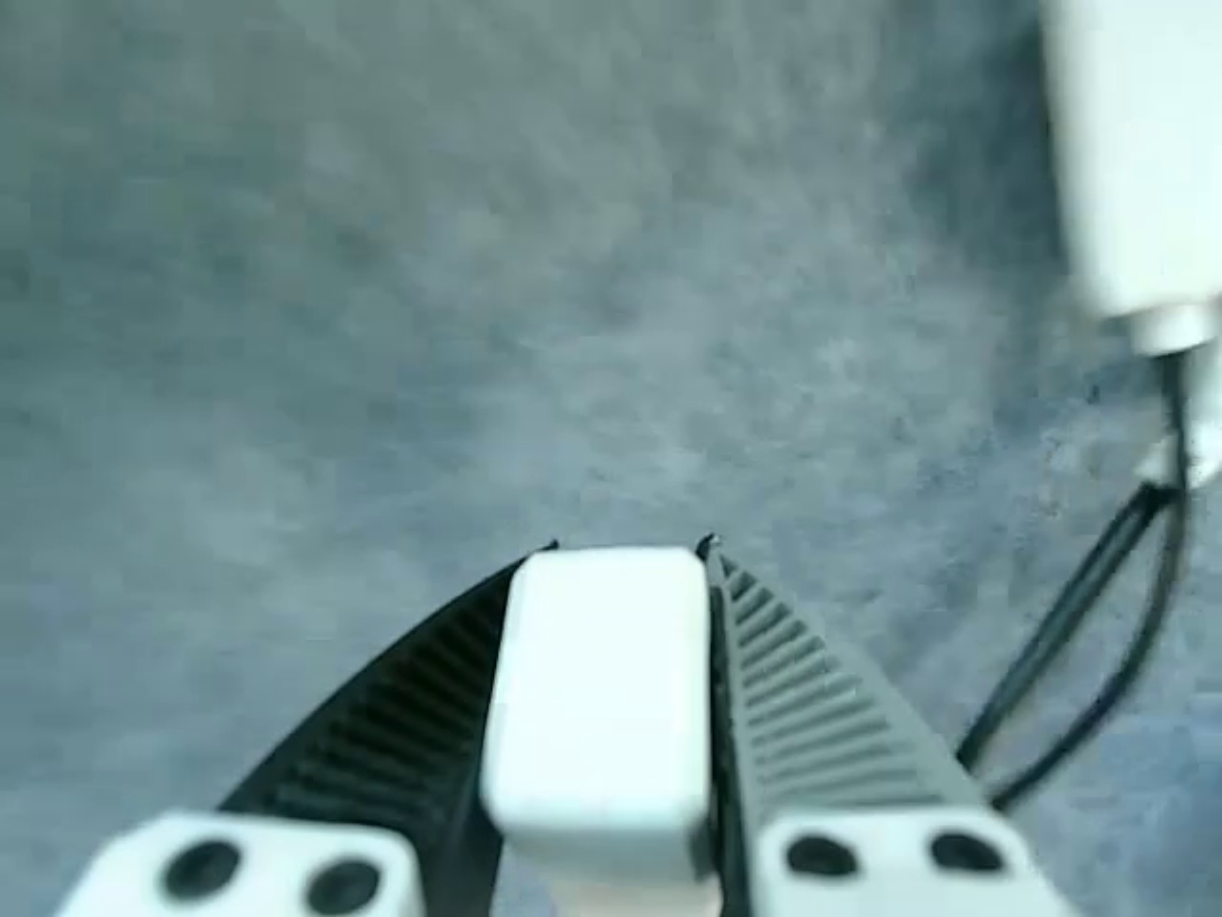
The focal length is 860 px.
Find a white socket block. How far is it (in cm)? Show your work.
Location: (596, 784)
Opposite edges: (489, 722), (709, 722)
Size in pixels = 709 - 489 = 220 px
True size ≈ 2.5 cm
Depth = focal length * true size / size in pixels = 860 * 2.5 / 220 = 9.8 cm
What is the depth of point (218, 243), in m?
0.153
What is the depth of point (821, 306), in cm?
15.0
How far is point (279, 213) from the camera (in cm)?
15.0
